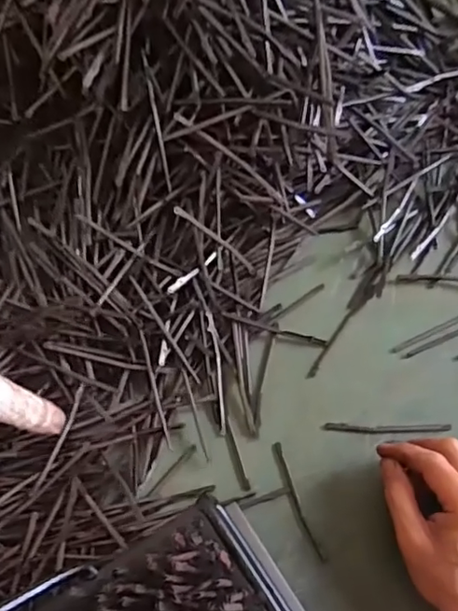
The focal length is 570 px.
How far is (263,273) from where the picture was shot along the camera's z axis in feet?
1.605

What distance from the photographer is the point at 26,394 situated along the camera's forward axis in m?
0.427

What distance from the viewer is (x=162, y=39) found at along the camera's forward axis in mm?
478

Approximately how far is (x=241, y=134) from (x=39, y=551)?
0.347 metres

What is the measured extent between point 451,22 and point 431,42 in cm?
2.9

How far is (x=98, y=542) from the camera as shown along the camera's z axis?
0.409m

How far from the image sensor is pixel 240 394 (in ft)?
1.482

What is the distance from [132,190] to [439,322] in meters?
0.264

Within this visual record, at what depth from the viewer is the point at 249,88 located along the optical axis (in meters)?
0.470

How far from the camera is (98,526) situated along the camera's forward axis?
41.1 cm

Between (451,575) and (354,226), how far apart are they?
0.294 metres

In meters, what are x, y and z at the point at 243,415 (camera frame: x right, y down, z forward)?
(0.014, 0.091, 0.445)

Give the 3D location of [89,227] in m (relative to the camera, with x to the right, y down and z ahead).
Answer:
(-0.104, -0.050, 0.494)

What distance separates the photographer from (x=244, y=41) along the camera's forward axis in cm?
44.9

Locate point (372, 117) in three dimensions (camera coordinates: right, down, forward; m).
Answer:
(0.124, -0.146, 0.514)

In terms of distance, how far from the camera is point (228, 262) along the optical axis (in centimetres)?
48.7
